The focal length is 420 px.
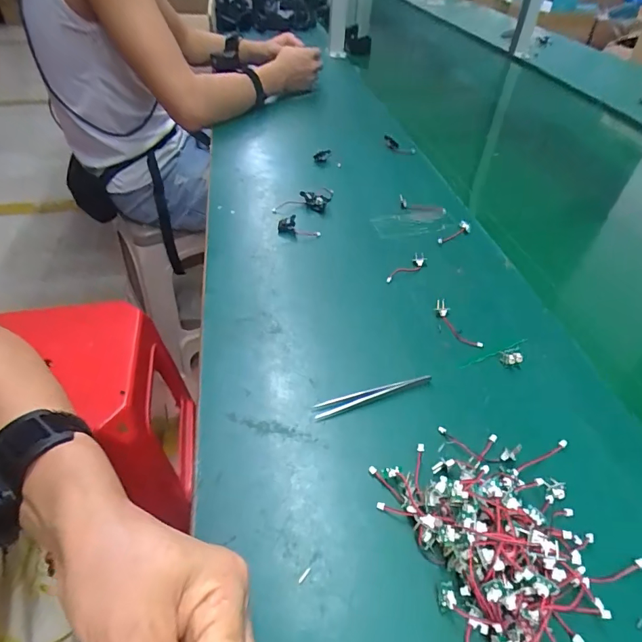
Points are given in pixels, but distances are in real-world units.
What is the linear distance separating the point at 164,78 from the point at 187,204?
0.31 metres

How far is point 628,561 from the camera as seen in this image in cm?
26.6

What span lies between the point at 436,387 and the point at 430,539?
130 millimetres

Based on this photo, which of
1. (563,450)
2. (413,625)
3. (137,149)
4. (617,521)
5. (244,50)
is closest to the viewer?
(413,625)

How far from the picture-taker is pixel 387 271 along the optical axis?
0.48 meters

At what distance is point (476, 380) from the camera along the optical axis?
37.2 centimetres

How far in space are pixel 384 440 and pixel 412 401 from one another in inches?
1.95

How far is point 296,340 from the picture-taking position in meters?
0.40

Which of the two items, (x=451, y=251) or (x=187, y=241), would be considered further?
(x=187, y=241)

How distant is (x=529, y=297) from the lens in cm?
42.6

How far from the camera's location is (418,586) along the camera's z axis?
0.830ft

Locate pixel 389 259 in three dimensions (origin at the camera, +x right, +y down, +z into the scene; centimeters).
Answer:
(8.0, -7.3, 49.4)

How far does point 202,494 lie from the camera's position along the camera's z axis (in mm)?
292

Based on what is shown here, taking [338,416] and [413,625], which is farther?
[338,416]

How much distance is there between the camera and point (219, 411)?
1.114ft

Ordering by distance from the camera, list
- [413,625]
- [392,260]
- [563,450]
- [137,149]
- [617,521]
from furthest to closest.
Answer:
[137,149] → [392,260] → [563,450] → [617,521] → [413,625]

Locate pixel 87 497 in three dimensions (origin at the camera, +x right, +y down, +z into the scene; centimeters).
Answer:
(-12.1, 9.1, 21.8)

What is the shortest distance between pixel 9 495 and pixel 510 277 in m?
0.47

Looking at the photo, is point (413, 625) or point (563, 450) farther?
point (563, 450)

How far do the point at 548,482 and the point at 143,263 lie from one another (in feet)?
3.74

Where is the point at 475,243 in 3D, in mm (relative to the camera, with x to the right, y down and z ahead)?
(195, -98, 531)

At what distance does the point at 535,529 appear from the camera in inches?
10.37

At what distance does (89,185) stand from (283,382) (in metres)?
1.06
